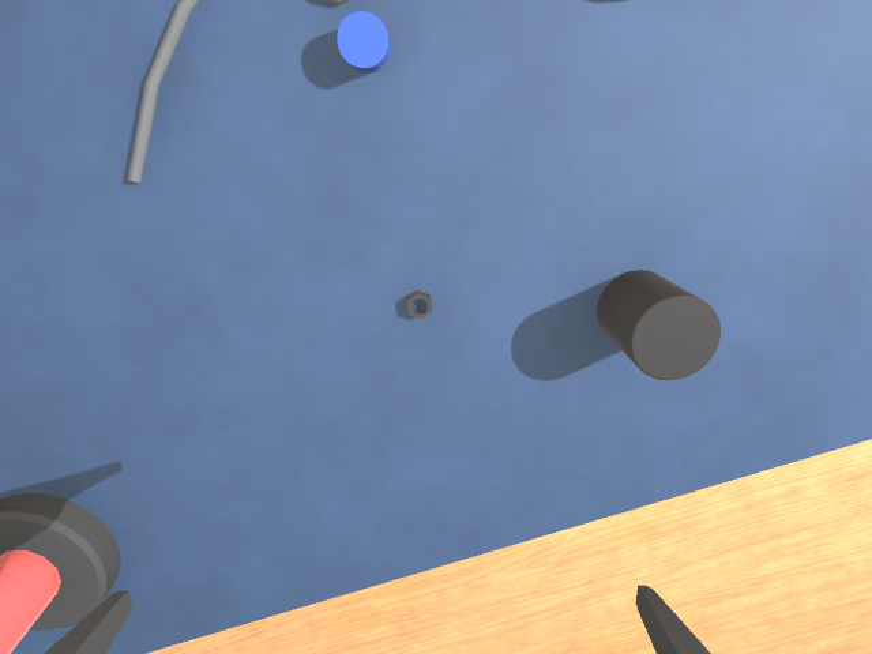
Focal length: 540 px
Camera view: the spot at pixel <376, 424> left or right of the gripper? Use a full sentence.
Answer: Measured against the claw, the spot at pixel <376, 424> lies left.
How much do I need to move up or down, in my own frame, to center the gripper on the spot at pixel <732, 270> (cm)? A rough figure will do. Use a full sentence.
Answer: In the wrist view, the vertical jog that puts the tool tip in line with the spot at pixel <732, 270> is 3 cm up.
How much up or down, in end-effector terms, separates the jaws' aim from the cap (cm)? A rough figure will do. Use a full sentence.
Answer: The end-effector-frame vertical offset from the gripper line to the cap comes out to 14 cm up.
